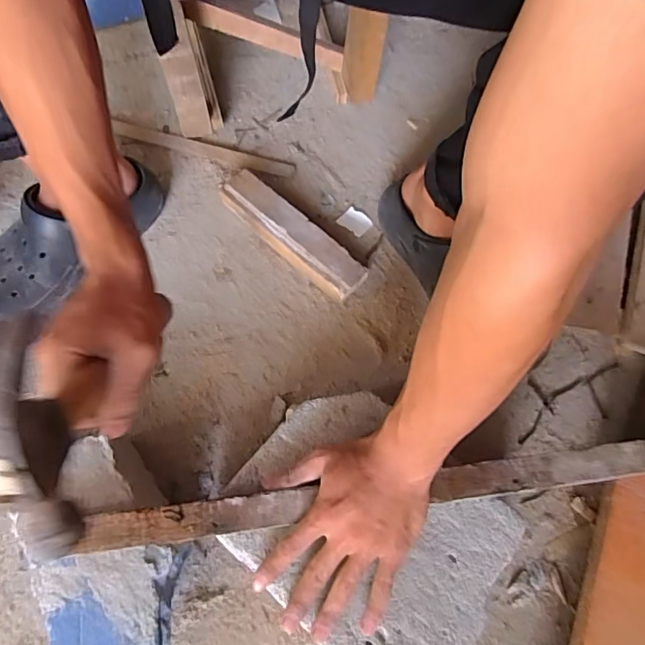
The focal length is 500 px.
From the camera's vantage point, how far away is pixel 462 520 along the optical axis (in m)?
0.47

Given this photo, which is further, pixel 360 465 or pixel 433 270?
pixel 433 270

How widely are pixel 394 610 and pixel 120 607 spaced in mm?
231

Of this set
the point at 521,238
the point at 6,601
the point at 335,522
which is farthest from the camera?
the point at 6,601

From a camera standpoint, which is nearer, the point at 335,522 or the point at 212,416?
the point at 335,522

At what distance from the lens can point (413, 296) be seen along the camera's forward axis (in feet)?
2.05

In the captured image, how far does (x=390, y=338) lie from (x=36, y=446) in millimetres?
421

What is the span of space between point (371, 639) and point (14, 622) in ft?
1.11

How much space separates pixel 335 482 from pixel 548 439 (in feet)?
0.93

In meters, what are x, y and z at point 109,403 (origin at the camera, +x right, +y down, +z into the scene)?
(-0.138, 0.051, 0.318)

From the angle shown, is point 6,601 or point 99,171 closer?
point 99,171

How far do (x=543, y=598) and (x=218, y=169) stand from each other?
626mm

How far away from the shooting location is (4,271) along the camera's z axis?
53.8cm

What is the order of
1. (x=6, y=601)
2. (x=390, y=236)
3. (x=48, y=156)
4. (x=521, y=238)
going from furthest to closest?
(x=390, y=236) > (x=6, y=601) > (x=48, y=156) > (x=521, y=238)

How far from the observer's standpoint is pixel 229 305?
0.61 meters

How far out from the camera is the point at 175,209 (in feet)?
2.17

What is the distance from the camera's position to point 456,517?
470mm

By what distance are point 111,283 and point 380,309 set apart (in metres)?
0.36

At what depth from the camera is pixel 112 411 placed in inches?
12.68

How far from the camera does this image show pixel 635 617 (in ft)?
1.50

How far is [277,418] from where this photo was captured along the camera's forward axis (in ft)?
1.84

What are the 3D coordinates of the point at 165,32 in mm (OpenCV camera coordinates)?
(-147, -269, 453)

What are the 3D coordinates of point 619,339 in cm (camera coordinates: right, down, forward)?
(34.8, 1.9, 61.4)
